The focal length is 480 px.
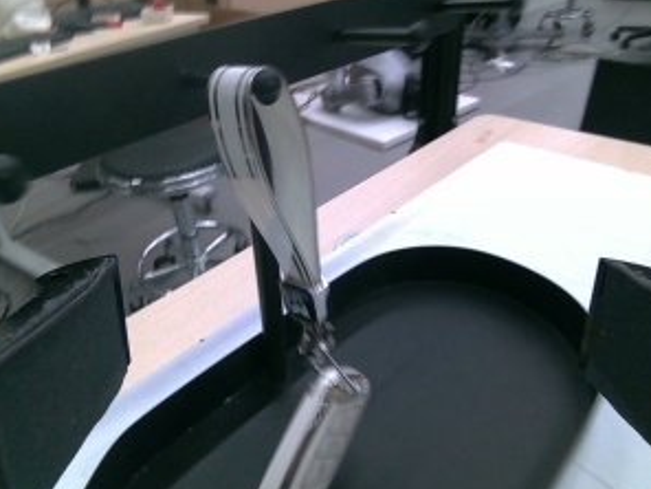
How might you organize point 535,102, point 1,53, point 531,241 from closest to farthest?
point 531,241 < point 1,53 < point 535,102

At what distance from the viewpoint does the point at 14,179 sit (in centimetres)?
8.4

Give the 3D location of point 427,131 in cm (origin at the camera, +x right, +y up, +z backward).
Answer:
(28.5, 31.7, -135.5)

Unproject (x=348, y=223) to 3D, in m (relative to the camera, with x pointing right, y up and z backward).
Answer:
(0.021, 0.019, -0.446)

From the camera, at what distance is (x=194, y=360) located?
294 mm

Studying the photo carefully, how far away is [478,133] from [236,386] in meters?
0.47

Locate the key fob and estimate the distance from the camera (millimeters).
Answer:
(313,443), 193 millimeters

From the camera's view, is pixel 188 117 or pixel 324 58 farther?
pixel 324 58

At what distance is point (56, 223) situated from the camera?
5.645 feet

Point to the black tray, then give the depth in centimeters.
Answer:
[454, 373], 27.2 centimeters

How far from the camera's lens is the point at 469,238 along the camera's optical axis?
382 millimetres

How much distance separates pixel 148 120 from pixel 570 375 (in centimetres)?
25.1

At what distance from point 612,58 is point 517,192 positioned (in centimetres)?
180.1

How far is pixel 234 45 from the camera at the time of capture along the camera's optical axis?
0.15m

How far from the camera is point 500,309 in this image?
31.1 cm

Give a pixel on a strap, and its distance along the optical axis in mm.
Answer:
(265, 175), 130 mm

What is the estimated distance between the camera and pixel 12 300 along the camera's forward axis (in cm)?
138.2

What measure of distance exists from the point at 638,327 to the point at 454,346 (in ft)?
0.70

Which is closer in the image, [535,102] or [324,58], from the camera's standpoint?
[324,58]

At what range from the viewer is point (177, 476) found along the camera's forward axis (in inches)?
8.91
